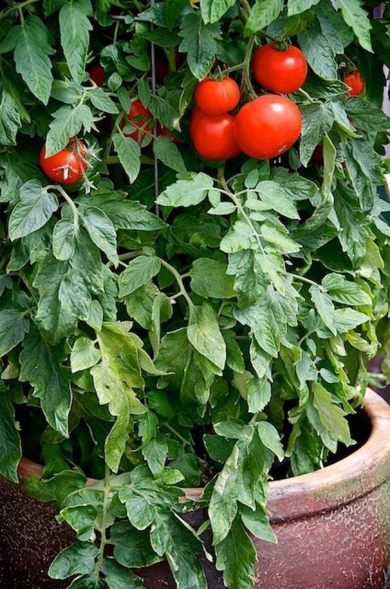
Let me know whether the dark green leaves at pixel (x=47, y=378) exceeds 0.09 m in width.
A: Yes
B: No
B: No
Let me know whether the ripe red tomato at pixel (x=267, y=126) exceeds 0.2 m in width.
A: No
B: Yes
A: No
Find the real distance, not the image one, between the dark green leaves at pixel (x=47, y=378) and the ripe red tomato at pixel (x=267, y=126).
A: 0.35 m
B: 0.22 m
A: 0.35 m
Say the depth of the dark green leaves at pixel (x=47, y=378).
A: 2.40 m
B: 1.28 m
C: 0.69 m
B: 1.28 m
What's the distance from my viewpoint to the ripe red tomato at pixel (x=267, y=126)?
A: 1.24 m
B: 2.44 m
A: 1.24 m
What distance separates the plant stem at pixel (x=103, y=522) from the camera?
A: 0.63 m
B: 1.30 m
B: 1.30 m
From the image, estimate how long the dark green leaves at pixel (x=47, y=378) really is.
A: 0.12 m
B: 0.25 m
A: 0.12 m
